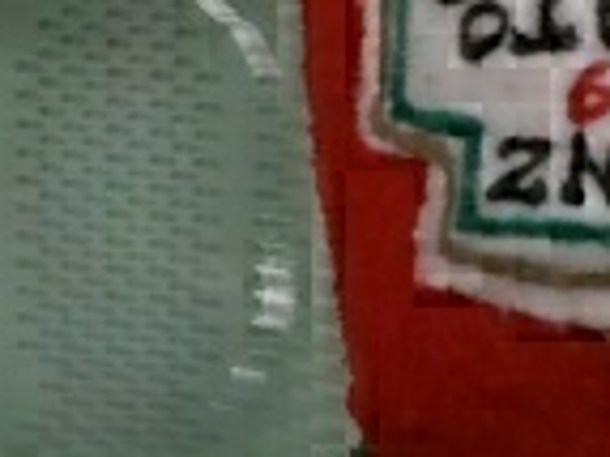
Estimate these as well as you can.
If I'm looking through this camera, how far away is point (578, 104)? Estimated at 11.9 centimeters.
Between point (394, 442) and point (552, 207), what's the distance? They're about 2.8 centimeters apart.
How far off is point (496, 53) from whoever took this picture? The camera is 12.1 centimeters from point (496, 53).
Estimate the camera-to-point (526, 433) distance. Maybe 12.2 centimeters.
